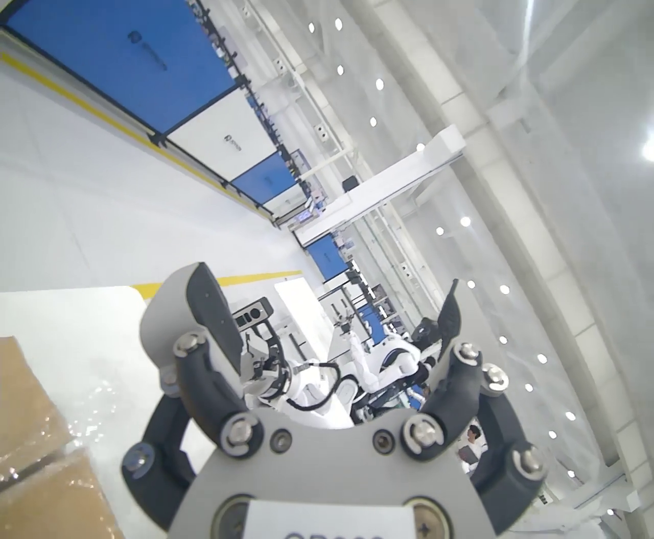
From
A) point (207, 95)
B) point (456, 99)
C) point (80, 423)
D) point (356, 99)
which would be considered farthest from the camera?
point (356, 99)

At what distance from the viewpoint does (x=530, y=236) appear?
13.721 feet

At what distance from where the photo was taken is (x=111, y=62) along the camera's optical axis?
5.224 ft

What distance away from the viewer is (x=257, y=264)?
135.65 inches

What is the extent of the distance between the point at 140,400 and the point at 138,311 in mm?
196

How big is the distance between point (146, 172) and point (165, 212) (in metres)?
0.420

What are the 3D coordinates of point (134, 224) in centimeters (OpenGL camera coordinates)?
(-134.9, 30.2, -159.7)

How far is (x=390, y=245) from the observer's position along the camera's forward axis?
22.746ft

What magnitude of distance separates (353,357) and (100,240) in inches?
66.65

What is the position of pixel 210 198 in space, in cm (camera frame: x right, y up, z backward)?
(-158.6, 91.6, -311.2)

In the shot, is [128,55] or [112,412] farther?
[128,55]

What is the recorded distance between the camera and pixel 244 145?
312.4 centimetres

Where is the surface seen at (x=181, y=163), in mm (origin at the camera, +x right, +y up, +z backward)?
(-1798, 1255, -2811)

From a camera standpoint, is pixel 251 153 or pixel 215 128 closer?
pixel 215 128

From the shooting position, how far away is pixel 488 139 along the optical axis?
13.466 ft

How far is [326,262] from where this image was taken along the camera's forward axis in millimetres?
6680

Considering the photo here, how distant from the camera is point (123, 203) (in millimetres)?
1594

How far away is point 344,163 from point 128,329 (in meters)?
6.371

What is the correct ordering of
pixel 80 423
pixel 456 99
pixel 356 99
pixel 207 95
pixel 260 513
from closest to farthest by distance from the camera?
1. pixel 260 513
2. pixel 80 423
3. pixel 207 95
4. pixel 456 99
5. pixel 356 99

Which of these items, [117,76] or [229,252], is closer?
[117,76]

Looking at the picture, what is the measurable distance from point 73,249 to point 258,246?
273.0cm

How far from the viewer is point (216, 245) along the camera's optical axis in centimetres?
257.2

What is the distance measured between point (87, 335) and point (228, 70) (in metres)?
2.595
